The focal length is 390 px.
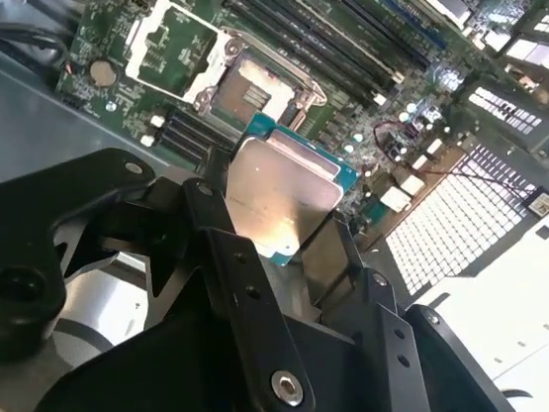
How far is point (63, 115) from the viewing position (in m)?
0.313

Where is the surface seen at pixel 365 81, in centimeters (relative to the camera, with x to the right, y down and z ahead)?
(7.3, -10.0, 31.7)

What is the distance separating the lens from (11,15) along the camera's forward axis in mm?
303

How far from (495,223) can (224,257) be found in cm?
23.4

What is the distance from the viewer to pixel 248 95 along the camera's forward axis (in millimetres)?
325

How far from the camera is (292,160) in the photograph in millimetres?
133

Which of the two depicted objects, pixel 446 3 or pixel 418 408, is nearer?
pixel 418 408

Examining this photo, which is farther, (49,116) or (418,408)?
(49,116)

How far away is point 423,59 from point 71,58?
0.282m

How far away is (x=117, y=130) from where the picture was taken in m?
0.337

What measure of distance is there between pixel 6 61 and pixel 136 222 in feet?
1.014

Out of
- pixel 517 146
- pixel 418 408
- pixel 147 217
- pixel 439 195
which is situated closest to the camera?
pixel 418 408

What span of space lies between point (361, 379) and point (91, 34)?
31.9cm

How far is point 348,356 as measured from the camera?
8.5cm

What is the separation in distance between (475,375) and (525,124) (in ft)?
0.723

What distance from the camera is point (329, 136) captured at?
0.341 m

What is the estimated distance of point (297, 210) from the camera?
14.5 cm

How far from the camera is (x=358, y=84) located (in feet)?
1.048

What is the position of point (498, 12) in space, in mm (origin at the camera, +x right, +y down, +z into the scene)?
(169, -146, 300)

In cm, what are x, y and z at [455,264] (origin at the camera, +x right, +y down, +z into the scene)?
(12.4, 4.0, 27.0)

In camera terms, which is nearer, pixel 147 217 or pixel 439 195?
pixel 147 217

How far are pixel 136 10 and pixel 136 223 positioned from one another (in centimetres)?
24.9

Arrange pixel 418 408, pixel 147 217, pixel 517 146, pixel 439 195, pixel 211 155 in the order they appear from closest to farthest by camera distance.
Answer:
pixel 418 408, pixel 147 217, pixel 211 155, pixel 517 146, pixel 439 195
